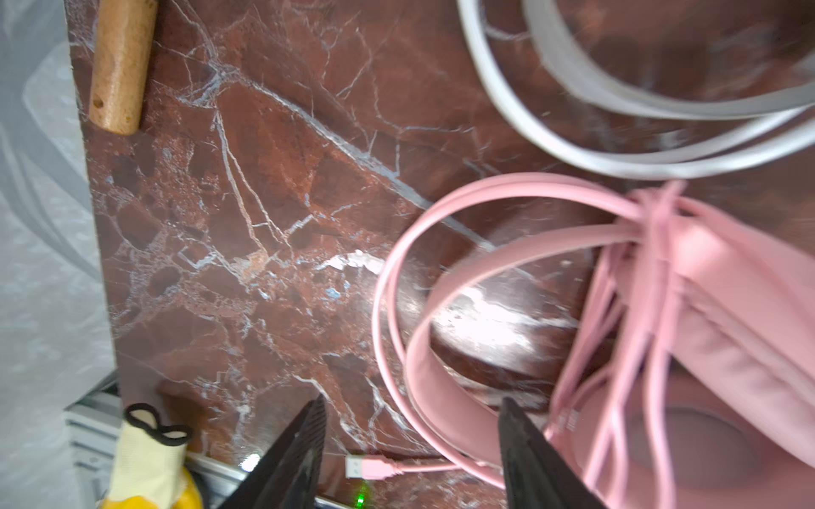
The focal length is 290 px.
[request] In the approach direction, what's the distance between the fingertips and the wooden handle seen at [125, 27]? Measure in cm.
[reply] 14
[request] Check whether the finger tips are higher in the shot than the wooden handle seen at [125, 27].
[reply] no
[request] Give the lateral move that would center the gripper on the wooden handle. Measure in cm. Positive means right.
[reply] -15
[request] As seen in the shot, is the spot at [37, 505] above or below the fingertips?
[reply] below
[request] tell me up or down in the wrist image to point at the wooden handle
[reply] up
